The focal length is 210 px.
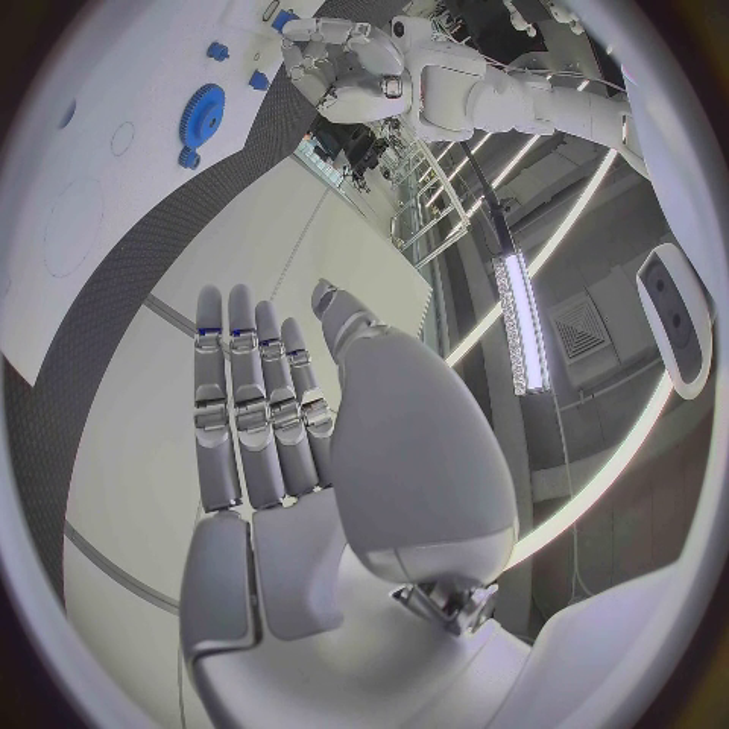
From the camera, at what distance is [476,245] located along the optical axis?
103.28 inches

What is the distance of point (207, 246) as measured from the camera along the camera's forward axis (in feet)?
2.792

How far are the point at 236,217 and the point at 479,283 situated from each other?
2.917 metres

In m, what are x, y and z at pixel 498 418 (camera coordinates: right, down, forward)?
(1.825, 0.559, 2.285)

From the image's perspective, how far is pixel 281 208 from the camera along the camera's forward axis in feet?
3.369

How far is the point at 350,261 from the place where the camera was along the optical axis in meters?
1.241

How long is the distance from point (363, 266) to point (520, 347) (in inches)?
39.77

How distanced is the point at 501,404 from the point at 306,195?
2.787m

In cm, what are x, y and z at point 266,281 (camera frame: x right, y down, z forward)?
(-50.5, -36.5, 103.0)

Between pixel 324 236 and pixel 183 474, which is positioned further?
pixel 324 236

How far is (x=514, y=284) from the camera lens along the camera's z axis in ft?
1.761

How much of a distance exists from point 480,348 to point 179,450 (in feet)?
10.663

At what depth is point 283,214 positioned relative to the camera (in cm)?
103.5

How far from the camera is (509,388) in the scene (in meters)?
2.203

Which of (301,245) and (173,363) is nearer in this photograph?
(173,363)

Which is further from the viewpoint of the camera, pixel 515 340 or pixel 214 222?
pixel 214 222

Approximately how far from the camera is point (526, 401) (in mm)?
2026

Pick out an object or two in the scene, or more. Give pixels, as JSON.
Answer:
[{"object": "gear", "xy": [202, 113]}]
